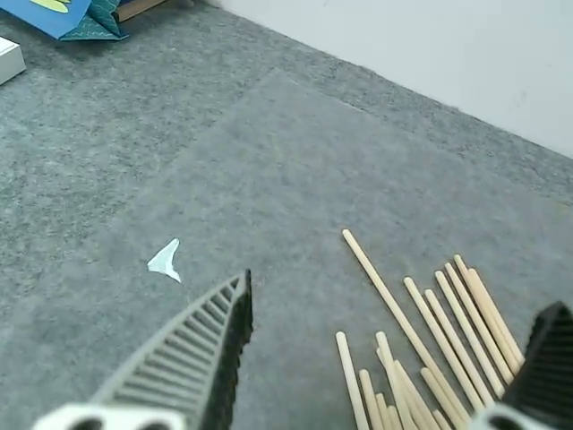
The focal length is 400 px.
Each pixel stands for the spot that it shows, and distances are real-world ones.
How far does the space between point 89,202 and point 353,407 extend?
205 mm

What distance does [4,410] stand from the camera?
185 mm

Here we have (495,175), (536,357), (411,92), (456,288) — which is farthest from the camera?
(411,92)

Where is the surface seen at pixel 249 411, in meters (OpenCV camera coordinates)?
(-0.018, 0.100, 0.208)

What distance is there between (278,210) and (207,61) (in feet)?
0.630

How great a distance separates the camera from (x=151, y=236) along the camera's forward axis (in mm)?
259

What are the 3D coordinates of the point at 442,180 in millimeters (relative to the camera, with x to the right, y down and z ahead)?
(140, -32, 359)

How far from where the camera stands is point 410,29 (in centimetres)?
41.9

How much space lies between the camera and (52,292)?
0.225 meters

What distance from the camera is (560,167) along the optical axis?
0.415 meters

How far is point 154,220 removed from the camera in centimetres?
26.8

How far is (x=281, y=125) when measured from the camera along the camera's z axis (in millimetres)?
358

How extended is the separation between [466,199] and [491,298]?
0.316 feet

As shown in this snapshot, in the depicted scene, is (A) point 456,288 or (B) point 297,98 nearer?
(A) point 456,288

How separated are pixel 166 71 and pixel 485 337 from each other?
33.7 centimetres

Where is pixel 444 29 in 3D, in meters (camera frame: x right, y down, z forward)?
(0.160, -0.187, 0.407)

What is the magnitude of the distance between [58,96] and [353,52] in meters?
0.303

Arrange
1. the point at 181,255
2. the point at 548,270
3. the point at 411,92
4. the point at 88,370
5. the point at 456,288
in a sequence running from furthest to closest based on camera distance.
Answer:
the point at 411,92 → the point at 548,270 → the point at 456,288 → the point at 181,255 → the point at 88,370

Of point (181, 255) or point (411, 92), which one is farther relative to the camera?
point (411, 92)

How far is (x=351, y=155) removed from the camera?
0.353 m

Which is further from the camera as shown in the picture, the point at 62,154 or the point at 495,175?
the point at 495,175

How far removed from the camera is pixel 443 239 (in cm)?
31.4

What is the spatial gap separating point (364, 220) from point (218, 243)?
0.114m
